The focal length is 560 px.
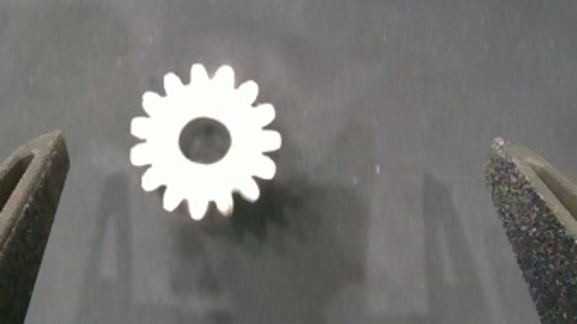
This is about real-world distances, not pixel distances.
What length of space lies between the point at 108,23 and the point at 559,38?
0.148m

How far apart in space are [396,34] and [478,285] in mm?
85

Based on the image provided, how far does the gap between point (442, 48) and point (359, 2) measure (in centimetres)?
3.1

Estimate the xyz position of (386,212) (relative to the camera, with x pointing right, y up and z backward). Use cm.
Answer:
(3.1, -1.6, -18.1)

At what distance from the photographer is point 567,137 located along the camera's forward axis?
190mm

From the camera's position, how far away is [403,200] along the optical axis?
18.2 centimetres

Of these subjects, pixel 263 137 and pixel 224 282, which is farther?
pixel 224 282

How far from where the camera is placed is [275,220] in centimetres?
17.6

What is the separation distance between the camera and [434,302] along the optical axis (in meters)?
0.180

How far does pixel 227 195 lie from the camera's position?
149 mm

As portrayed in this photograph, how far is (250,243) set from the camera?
17.5cm

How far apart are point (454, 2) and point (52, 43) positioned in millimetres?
133

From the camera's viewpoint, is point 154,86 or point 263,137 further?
point 154,86

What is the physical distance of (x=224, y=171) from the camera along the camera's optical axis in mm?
150

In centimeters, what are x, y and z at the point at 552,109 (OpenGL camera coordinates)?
(8.5, 1.7, -19.0)

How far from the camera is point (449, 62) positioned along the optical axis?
188mm

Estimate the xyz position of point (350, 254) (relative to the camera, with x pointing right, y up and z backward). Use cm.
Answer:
(1.9, -3.0, -17.8)

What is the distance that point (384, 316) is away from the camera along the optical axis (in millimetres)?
178

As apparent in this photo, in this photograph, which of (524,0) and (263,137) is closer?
(263,137)

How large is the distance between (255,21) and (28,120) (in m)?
0.080

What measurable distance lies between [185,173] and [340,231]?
57 millimetres
